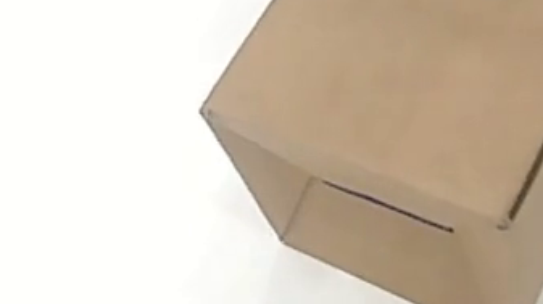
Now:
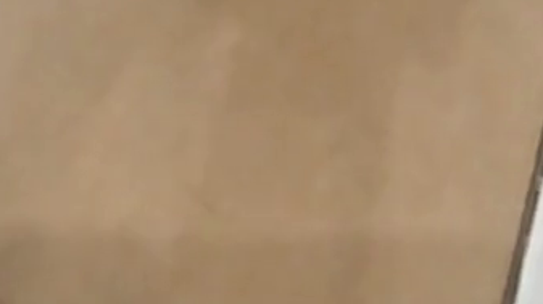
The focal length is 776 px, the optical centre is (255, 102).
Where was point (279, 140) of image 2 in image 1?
out of view
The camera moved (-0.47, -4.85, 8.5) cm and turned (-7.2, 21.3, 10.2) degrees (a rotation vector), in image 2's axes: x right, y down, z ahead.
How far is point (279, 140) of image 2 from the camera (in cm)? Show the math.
Match in image 1: out of view, so can't triangulate
Depth by eye ≈ 10.3 cm
